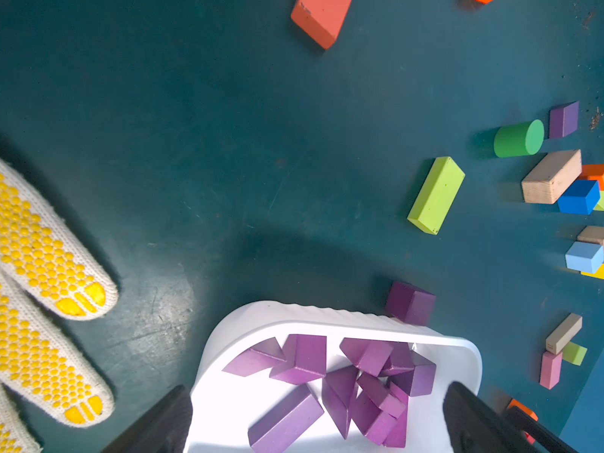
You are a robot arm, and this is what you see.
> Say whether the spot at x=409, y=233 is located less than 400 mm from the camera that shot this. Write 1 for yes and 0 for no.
1
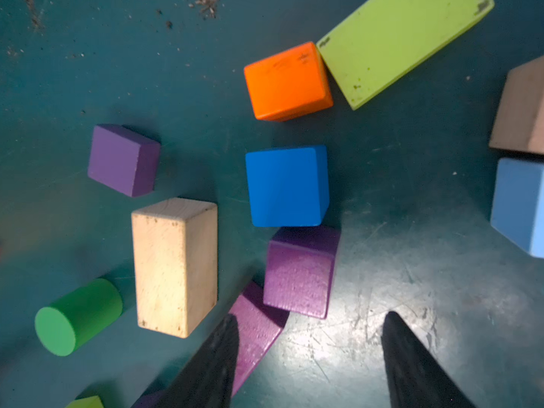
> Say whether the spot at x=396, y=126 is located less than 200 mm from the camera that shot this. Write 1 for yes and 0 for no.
1
